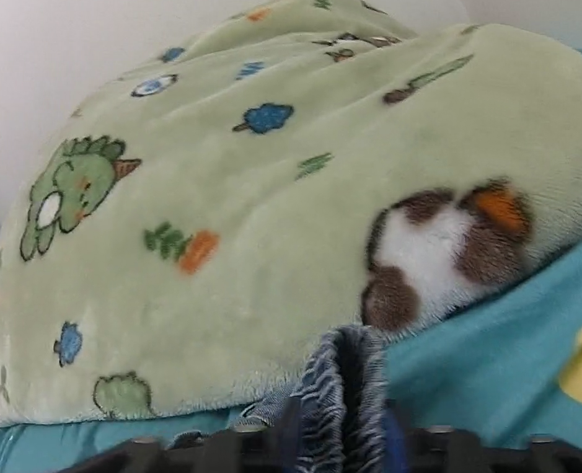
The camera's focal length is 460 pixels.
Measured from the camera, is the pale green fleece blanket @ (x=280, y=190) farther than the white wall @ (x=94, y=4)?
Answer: no
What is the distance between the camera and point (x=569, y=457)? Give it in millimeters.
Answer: 70mm
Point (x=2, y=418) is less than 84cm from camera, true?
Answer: yes
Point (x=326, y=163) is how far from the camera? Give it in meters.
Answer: 0.332m
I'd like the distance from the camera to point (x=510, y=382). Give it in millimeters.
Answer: 168mm
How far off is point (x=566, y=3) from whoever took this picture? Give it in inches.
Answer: 18.4in
